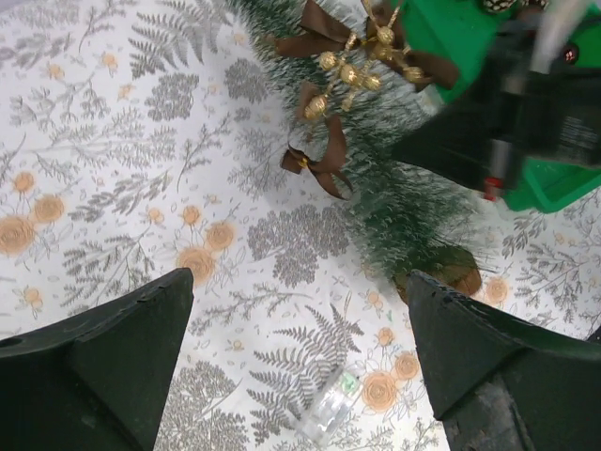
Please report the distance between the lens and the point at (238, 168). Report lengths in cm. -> ~41.8 centimetres
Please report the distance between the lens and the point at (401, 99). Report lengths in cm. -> ~47.1 centimetres
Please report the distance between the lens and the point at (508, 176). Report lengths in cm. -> ~23.6 centimetres
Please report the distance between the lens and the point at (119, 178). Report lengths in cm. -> ~39.4 centimetres
